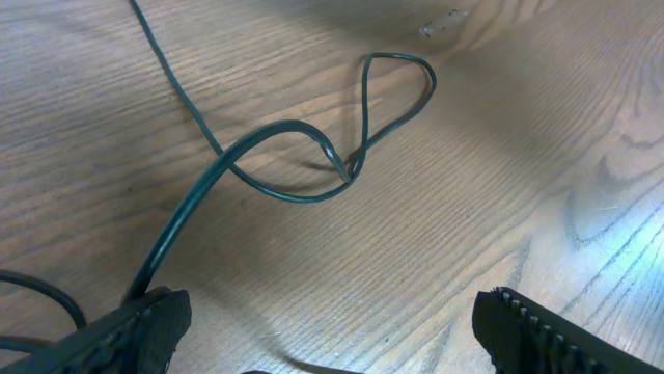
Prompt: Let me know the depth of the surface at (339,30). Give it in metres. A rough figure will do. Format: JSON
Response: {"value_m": 0.33}

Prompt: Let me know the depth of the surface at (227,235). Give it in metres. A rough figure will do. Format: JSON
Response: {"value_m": 0.23}

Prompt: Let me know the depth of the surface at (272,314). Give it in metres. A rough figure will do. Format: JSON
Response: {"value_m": 0.22}

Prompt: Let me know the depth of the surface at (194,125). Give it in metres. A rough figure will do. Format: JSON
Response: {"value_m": 0.26}

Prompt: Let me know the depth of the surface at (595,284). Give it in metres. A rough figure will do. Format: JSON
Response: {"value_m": 0.30}

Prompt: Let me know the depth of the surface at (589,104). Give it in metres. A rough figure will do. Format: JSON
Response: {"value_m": 0.39}

